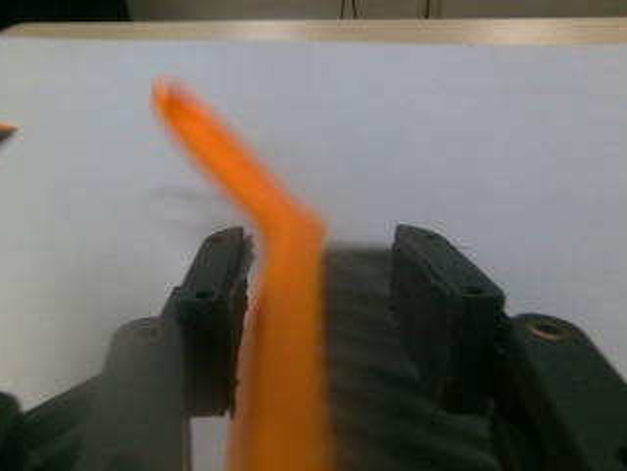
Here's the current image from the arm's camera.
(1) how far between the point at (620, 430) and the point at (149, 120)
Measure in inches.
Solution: 11.6
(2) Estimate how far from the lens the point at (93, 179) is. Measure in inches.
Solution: 9.6
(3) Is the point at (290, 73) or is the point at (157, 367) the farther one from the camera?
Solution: point at (290, 73)
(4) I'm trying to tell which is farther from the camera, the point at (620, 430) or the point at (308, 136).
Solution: point at (308, 136)
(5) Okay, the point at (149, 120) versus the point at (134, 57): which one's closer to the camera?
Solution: point at (149, 120)
